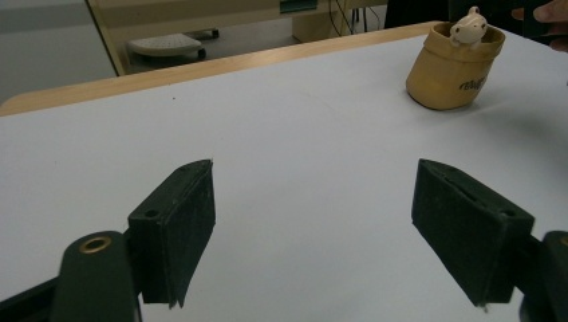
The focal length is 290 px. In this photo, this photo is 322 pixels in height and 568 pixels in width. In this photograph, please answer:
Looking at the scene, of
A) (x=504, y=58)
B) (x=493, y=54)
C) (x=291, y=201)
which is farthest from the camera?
(x=504, y=58)

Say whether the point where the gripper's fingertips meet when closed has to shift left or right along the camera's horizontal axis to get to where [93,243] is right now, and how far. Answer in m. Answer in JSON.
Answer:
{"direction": "left", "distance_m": 0.052}

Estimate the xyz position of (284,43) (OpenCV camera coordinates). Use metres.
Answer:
(0.002, -0.820, 2.027)

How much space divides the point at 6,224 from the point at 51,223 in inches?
1.32

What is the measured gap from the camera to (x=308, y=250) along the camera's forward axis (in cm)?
20.7

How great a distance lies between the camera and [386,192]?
0.810 feet

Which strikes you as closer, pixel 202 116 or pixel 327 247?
pixel 327 247

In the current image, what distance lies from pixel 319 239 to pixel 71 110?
0.32m

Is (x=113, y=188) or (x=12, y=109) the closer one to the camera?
(x=113, y=188)

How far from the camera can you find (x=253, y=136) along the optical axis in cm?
30.1

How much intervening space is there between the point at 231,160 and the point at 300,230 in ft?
0.32

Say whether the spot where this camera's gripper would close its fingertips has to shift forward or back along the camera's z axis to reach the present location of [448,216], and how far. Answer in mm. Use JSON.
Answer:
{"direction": "back", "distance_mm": 28}

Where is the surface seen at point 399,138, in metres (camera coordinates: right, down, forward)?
(0.119, -0.023, 0.299)

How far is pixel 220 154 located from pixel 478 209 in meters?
0.23

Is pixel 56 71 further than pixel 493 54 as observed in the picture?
Yes

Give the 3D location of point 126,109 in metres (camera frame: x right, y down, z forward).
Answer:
(-0.183, -0.060, 0.336)

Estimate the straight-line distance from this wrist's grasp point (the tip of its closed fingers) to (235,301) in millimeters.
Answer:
112

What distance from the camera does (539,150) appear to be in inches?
11.30

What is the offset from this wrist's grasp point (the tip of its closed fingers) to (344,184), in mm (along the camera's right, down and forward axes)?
(43, 13, 140)

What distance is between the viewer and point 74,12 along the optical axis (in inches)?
42.83

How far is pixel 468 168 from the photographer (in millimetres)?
268

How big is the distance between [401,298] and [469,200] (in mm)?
132

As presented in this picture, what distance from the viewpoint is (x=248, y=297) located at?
183 mm

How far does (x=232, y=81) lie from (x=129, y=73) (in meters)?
1.29

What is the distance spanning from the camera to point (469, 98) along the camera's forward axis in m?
0.33

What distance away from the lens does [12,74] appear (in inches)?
43.00

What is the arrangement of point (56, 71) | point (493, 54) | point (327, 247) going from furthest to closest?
point (56, 71), point (493, 54), point (327, 247)
